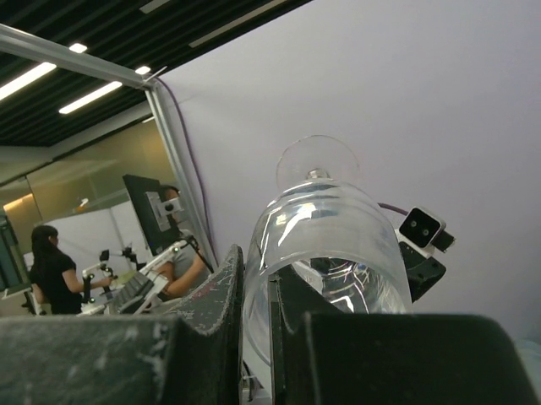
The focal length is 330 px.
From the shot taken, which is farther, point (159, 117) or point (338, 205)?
point (159, 117)

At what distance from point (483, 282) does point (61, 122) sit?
15.113 ft

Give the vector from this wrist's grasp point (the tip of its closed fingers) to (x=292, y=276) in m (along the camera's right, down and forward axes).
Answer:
(0.011, 0.002, -0.046)

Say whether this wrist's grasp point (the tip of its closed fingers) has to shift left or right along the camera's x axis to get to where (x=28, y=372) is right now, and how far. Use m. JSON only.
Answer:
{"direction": "left", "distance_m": 0.019}

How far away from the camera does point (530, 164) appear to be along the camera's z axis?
688 mm

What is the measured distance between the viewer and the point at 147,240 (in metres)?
0.802

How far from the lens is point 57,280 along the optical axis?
107.90 inches

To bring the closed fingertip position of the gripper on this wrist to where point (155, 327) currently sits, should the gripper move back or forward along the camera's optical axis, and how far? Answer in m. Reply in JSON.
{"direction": "back", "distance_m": 0.116}

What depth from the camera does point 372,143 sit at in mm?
776

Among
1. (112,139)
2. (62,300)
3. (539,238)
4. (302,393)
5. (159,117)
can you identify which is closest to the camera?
(302,393)

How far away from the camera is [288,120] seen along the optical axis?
0.827m

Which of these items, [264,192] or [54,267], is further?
[54,267]

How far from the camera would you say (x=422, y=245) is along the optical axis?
413 mm

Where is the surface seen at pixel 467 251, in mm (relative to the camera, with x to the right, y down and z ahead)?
(449, 107, 750)

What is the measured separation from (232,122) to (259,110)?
8.0 cm

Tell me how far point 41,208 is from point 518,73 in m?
5.447

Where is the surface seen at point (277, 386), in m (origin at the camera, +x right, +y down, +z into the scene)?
(0.001, 0.036, 0.065)

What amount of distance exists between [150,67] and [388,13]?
3035 mm

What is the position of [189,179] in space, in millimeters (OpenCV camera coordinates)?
(-224, -73, 922)

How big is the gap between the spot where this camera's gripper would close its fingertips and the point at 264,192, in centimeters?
72.8

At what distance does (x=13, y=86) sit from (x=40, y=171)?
6.673 feet

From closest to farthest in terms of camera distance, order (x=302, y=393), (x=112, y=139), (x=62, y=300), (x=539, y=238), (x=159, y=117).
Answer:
(x=302, y=393) < (x=539, y=238) < (x=159, y=117) < (x=62, y=300) < (x=112, y=139)

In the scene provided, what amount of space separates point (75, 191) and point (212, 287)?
5.060m

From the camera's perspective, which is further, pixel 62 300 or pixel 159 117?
pixel 62 300

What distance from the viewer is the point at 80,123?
4180mm

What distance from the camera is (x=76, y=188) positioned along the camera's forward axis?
441.5cm

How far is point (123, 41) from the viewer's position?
2.703 m
